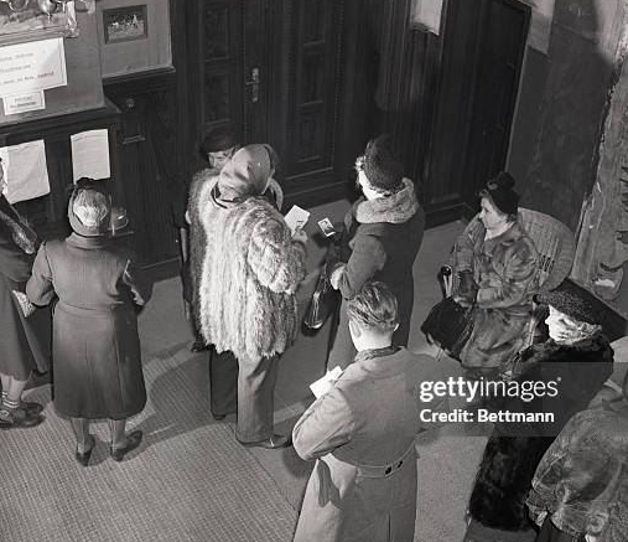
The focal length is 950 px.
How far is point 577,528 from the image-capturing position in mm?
3594

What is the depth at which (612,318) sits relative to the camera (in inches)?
231

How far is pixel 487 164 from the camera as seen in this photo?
23.3 feet

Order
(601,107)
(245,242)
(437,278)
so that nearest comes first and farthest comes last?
(245,242) → (601,107) → (437,278)

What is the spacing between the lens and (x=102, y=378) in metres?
4.67

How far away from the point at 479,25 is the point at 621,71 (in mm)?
1465

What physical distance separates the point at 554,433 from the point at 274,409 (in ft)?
6.38

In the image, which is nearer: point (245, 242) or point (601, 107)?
point (245, 242)

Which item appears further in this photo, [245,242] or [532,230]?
[532,230]

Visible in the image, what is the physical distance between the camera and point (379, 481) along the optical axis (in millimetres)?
3622

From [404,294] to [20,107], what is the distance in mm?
2281

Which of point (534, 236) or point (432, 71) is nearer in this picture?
point (534, 236)

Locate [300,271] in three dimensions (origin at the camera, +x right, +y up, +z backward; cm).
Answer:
(-6, 0, -443)

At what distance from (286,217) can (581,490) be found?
1.95m

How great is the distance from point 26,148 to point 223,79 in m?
1.60

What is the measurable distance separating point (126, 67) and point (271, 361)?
2.13 metres

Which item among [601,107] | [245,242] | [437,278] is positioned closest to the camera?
[245,242]

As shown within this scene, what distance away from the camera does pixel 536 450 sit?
4.02 m

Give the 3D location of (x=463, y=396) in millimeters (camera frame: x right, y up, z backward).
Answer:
(878, -733, -5560)

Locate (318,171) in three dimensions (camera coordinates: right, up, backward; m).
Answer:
(0.04, 0.75, -7.27)

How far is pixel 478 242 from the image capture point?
196 inches

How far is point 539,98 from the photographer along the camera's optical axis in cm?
614

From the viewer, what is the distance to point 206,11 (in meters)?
6.08
